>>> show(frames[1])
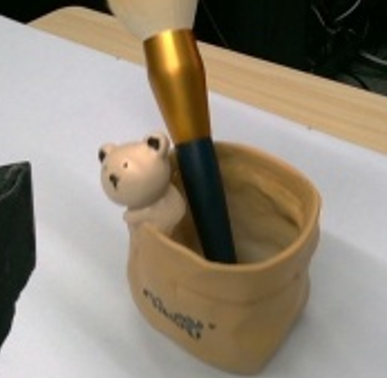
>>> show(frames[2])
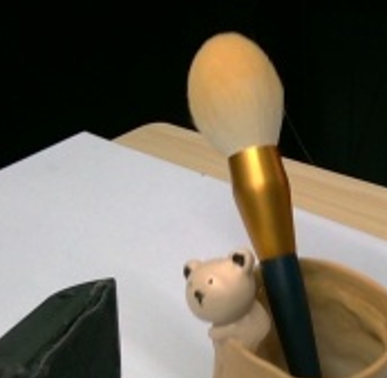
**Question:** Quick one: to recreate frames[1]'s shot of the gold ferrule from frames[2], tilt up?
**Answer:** no

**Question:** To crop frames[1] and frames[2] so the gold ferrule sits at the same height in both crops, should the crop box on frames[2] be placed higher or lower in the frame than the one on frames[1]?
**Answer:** lower

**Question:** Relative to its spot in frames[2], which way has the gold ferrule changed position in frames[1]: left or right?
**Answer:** left

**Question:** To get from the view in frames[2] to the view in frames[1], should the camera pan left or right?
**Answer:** right

